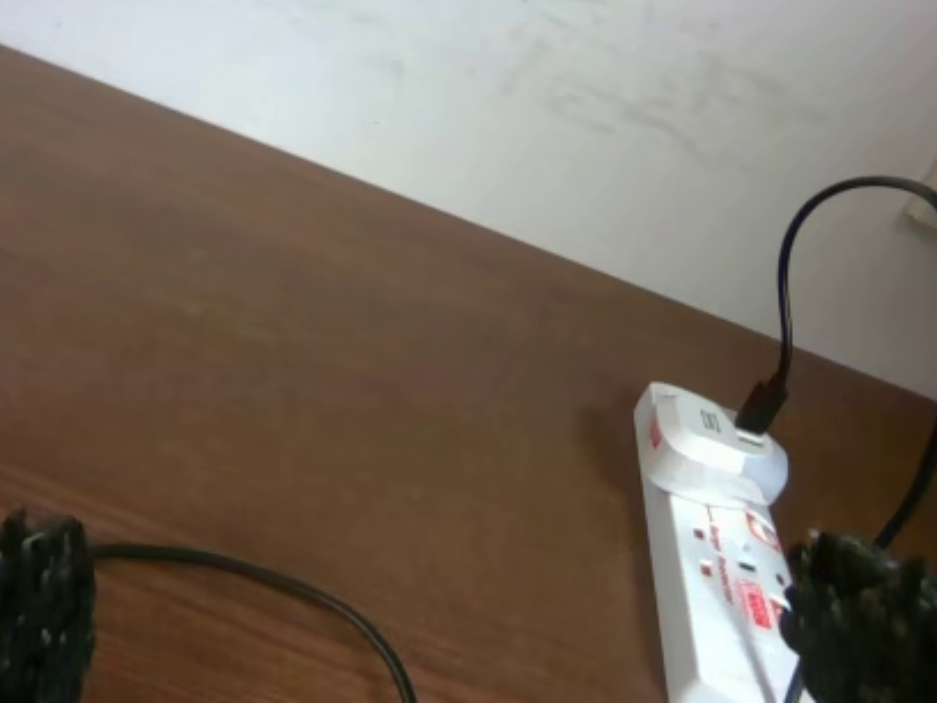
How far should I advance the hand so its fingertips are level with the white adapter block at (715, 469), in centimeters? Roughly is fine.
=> 22
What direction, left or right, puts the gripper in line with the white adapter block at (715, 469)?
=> right
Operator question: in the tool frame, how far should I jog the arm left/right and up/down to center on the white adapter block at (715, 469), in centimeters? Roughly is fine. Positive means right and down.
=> (12, 16)
